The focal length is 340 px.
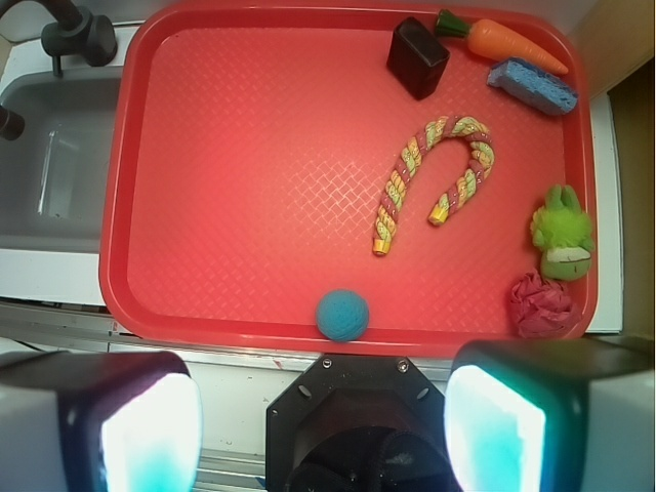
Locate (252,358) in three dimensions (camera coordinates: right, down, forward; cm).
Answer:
(-4.9, 8.9, 28.0)

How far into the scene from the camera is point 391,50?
0.276 m

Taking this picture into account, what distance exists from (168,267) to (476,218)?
0.265m

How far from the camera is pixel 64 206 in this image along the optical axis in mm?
306

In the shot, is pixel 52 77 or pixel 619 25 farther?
pixel 52 77

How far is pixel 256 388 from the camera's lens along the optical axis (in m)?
0.278

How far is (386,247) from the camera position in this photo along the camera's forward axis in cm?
27.4

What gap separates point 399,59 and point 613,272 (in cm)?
26.4

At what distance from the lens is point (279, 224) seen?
0.944 feet

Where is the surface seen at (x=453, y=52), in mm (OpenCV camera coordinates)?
(128, -179, 294)

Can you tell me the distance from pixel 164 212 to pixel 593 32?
0.403 meters

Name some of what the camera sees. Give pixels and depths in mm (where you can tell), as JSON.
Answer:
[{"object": "black octagonal mount", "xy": [353, 425]}, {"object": "red tray", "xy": [205, 155], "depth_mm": 296}]

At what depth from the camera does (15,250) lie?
30.4 centimetres

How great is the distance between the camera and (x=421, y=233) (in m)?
0.282

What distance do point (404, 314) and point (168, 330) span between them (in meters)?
0.194

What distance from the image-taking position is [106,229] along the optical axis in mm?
283
